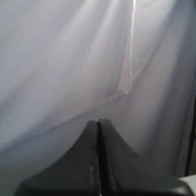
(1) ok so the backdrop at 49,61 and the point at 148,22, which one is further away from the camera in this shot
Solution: The point at 148,22
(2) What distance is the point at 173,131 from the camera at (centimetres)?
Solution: 120.3cm
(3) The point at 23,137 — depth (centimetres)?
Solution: 85.4cm
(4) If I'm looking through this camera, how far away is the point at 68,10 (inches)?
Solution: 31.2in
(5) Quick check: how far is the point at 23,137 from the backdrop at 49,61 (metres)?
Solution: 0.336m
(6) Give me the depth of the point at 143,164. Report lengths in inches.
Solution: 2.8in
